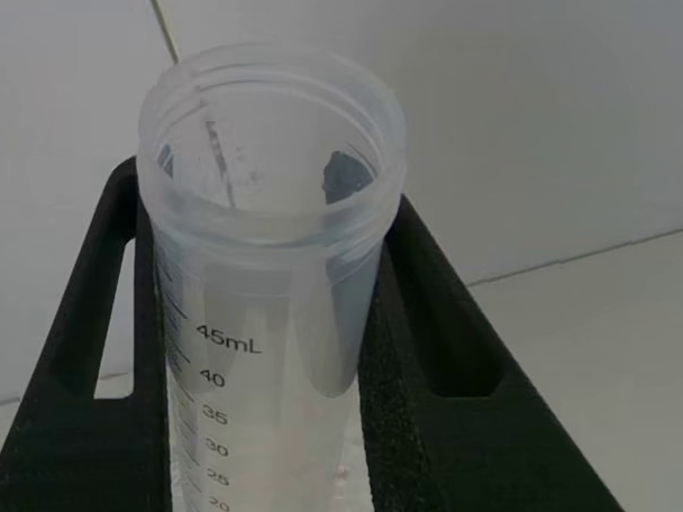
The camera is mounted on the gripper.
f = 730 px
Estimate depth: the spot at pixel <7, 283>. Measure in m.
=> 0.420 m
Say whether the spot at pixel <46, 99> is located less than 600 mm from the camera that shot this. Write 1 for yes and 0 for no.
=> 1
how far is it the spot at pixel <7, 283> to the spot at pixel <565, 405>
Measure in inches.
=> 13.8 in
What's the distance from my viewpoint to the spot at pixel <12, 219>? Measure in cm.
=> 37.9 cm
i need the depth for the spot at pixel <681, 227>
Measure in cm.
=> 54.3 cm
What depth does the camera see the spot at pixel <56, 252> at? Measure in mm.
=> 408 mm
